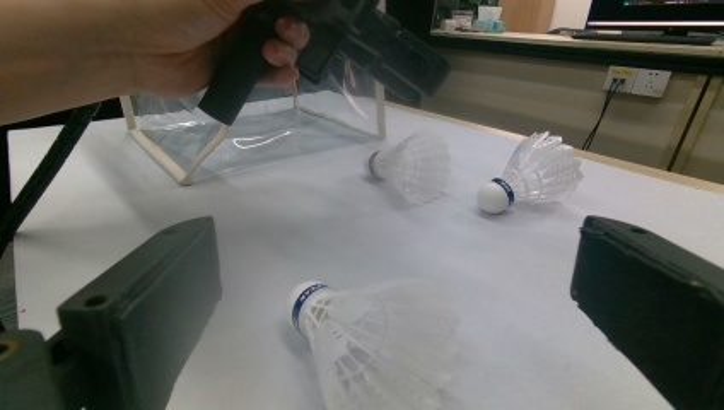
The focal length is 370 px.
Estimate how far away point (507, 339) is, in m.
0.18
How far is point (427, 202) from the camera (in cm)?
31.7
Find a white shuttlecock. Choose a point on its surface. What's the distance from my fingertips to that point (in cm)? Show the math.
Where the fingertips would meet: at (390, 232), depth ~ 11.2 cm
White shuttlecock: at (542, 175), depth ~ 29.2 cm
Ahead = object depth - fingertip depth = 29.2 - 11.2 = 18.0 cm
Right of the fingertips ~ 13.5 cm
Down from the fingertips ~ -3.2 cm
Distance = sqrt(ahead**2 + right**2 + down**2) = sqrt(18.0**2 + 13.5**2 + (-3.2)**2) = 22.7 cm
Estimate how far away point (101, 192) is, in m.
0.32
